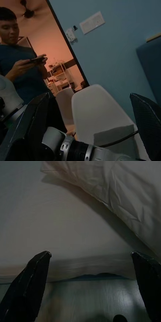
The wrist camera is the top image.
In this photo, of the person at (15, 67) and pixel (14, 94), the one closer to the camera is pixel (14, 94).
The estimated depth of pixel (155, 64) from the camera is 81.2 cm.
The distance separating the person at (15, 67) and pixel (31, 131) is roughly 87.7 cm.
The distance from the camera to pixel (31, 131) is 7.3 cm.
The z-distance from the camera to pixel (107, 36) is 91.3 cm.
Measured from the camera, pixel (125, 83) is 94.6 cm away.
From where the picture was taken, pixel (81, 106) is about 86.6 cm away.
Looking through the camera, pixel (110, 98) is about 87.1 cm away.
